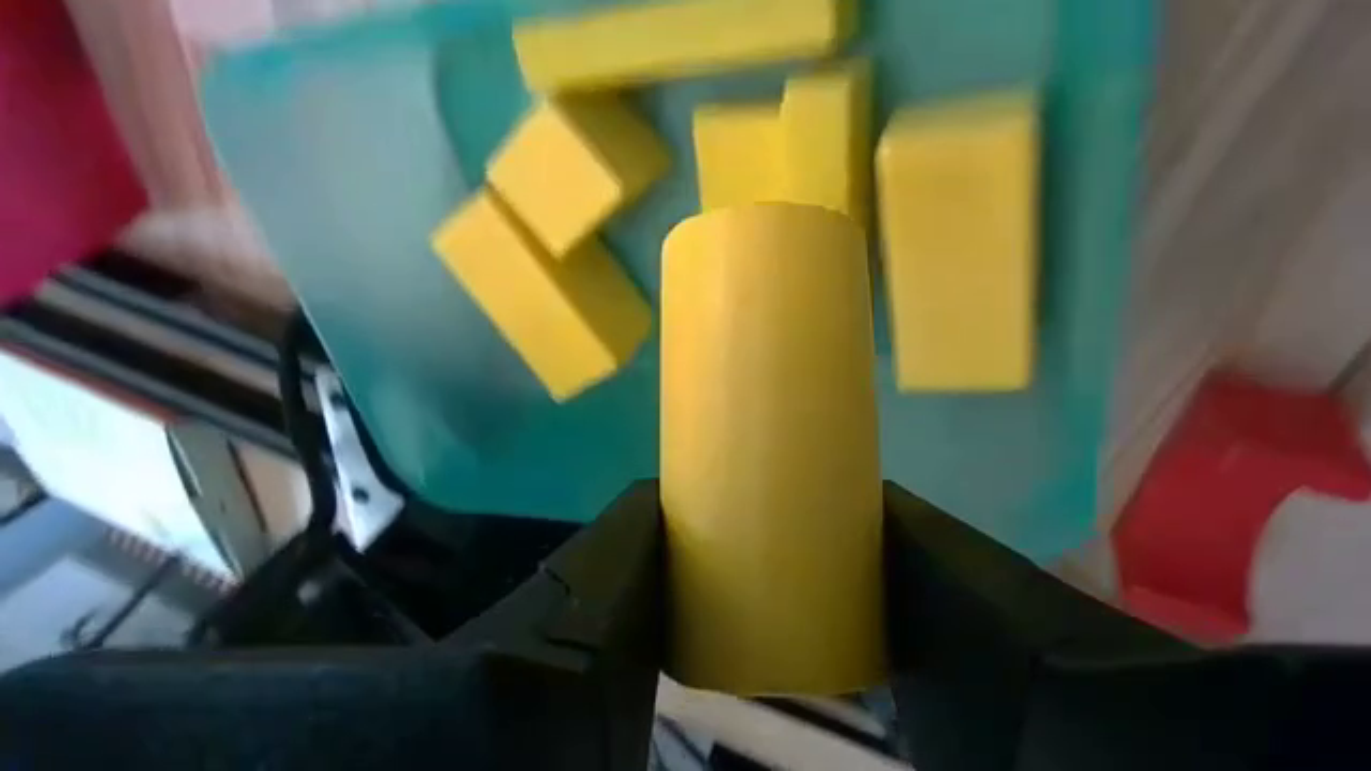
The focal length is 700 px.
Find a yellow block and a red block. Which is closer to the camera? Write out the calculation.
Yellow block: at (958, 148), depth ≈ 13.9 cm
Red block: at (1264, 442), depth ≈ 16.0 cm
Comparison: 13.9 < 16.0
Closer: yellow block
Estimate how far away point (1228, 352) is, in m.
0.172
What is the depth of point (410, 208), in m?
0.241
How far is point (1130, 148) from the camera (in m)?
0.155
